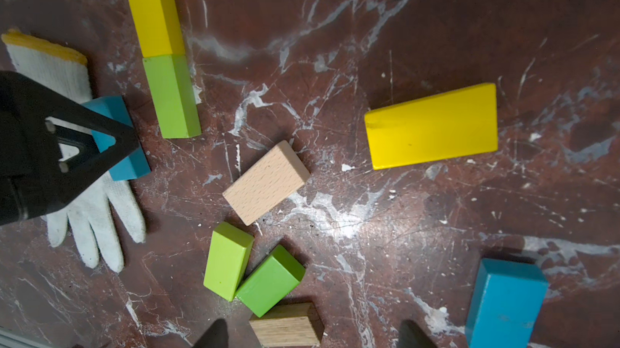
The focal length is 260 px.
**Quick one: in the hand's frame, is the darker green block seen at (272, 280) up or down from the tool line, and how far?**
Down by 6.4 cm

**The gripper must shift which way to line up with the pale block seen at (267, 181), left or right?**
Left

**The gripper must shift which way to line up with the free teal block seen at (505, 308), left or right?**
Right

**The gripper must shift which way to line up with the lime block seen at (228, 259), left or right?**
Left

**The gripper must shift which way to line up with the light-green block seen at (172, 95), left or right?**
Left

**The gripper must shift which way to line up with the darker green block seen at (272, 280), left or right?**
Left

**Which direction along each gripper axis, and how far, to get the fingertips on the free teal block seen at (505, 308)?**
Right by 11.4 cm, down by 4.2 cm, forward by 4.4 cm

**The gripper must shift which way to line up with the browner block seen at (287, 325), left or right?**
Left

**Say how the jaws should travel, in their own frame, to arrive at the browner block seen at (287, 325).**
Left by 2.1 cm, down by 10.5 cm, forward by 7.8 cm

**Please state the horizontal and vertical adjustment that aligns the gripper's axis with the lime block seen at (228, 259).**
Left by 6.9 cm, down by 5.5 cm

